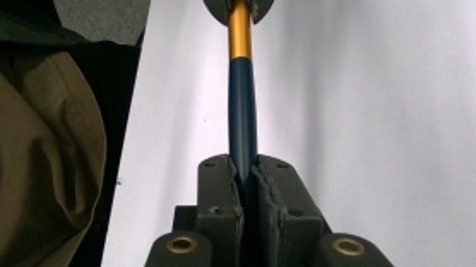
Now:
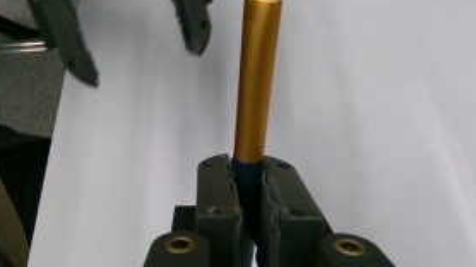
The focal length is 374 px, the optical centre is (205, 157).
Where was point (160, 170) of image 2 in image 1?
[267, 49]
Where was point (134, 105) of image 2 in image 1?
out of view
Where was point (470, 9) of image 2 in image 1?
out of view
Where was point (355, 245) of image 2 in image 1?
on the gripper
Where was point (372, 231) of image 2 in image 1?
out of view
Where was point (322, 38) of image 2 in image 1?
out of view
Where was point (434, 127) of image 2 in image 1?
out of view
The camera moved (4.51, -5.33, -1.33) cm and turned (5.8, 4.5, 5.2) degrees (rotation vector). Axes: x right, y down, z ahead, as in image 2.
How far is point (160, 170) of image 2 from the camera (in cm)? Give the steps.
Match in image 1: (267, 49)
Lens distortion: small
Without the rotation = (267, 49) rotated by (-5.8, -4.5, -5.2) degrees = (228, 86)
Shift in y = 86 - 170 = -84 px
Pixels from centre = 86 - 157 = -71 px
Depth = (focal length * move down - pixels from centre * move ahead) / shift = (374 * (-5.33) - (-71) * (-1.33)) / (-84) = (-1993.42 - 94.43) / (-84) = -2087.85 / (-84) = 24.9 cm
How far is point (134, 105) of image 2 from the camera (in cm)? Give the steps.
Match in image 1: out of view, so can't triangulate
Depth ~ 27.7 cm
